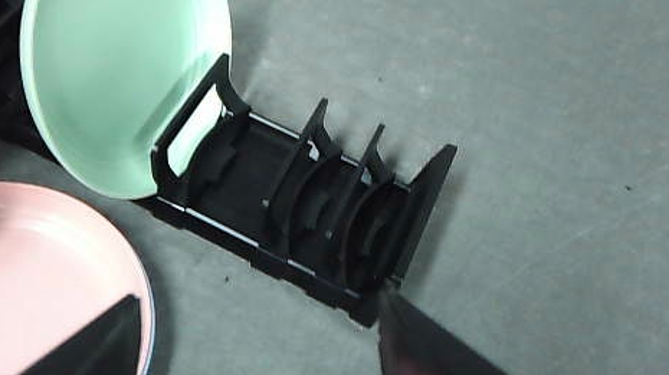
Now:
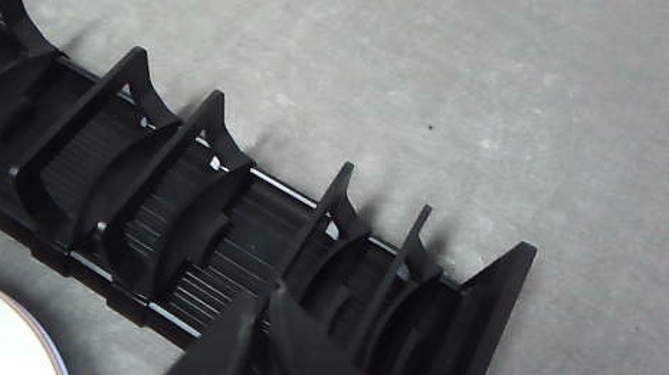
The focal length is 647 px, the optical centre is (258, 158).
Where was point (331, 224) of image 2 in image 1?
[312, 149]
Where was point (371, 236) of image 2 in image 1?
[342, 155]
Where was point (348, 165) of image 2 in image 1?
[324, 101]
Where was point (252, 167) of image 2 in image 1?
[250, 112]
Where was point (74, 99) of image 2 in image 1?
hidden
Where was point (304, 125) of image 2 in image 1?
[284, 82]
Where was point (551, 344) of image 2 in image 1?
[475, 224]
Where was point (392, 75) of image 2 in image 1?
[348, 42]
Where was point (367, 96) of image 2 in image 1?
[331, 59]
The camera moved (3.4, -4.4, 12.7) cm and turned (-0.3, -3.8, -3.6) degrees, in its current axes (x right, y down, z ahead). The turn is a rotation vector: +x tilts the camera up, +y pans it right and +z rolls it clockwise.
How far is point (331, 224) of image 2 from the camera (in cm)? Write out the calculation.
Match in image 1: (312, 149)
Lens distortion: small
Corrected for the turn = (312, 149) rotated by (0.3, 3.8, 3.6) degrees = (356, 150)
Disparity in y = 150 - 224 = -74 px
Pixels from centre = 150 - 158 = -8 px
Depth = (focal length × move down - pixels from centre × move ahead) / disparity = (647 × (-4.4) - (-8) × 12.7) / (-74) = (-2846.8 - (-101.6)) / (-74) = -2745.2 / (-74) = 37.1 cm
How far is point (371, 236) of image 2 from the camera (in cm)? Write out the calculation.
Match in image 1: (342, 155)
Lens distortion: small
Corrected for the turn = (342, 155) rotated by (0.3, 3.8, 3.6) degrees = (386, 158)
Disparity in y = 158 - 236 = -78 px
Pixels from centre = 158 - 158 = 0 px
Depth = (focal length × move down - pixels from centre × move ahead) / disparity = (647 × (-4.4) - 0 × 12.7) / (-78) = (-2846.8 - 0) / (-78) = -2846.8 / (-78) = 36.5 cm
